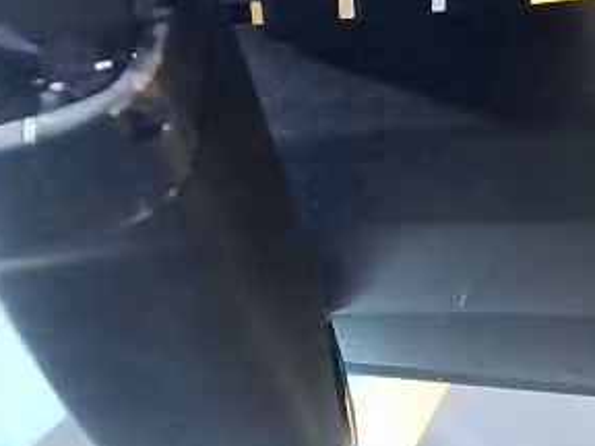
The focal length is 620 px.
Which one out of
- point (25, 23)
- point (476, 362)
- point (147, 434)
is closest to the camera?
point (25, 23)

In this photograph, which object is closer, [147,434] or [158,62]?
[158,62]

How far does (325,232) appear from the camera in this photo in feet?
0.308

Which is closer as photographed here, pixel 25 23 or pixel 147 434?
pixel 25 23

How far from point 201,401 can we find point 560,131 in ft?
0.211

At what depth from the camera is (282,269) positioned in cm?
8.4

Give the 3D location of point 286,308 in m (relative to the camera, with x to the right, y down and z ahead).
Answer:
(-0.001, 0.011, 0.085)

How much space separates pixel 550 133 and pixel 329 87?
35 millimetres

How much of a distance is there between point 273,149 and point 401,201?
0.84 inches

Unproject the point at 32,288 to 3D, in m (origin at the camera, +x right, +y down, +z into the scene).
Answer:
(-0.030, 0.007, 0.073)

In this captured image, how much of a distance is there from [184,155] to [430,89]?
0.050 metres

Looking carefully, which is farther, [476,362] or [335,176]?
[476,362]

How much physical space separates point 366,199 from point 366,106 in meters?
0.016

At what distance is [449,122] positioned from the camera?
96mm

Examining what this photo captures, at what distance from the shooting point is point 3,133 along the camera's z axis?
0.199ft

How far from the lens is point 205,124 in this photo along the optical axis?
68 millimetres

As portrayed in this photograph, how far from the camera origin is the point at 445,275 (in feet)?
0.321

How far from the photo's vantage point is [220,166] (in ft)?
0.234

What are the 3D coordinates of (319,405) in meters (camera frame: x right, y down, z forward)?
(0.003, 0.027, 0.095)

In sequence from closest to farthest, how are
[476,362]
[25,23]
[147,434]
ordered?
1. [25,23]
2. [147,434]
3. [476,362]

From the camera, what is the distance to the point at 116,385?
8.2cm

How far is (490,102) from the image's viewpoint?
9.6 centimetres
